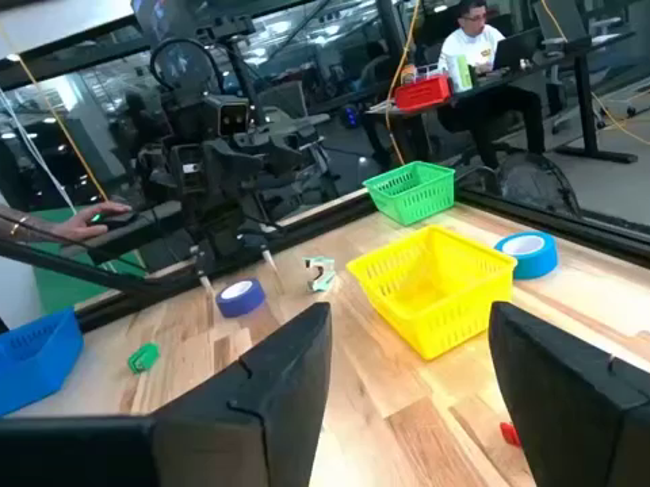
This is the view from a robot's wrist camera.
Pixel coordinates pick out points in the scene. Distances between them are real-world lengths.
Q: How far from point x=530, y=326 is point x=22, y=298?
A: Roughly 271.3 centimetres.
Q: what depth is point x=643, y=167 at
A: Roughly 259.8 centimetres.
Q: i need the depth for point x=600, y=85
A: Roughly 365.9 centimetres.
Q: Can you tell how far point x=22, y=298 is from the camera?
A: Roughly 231.9 centimetres.
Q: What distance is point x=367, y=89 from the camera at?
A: Roughly 300.5 centimetres.
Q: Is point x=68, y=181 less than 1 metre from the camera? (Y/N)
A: N.
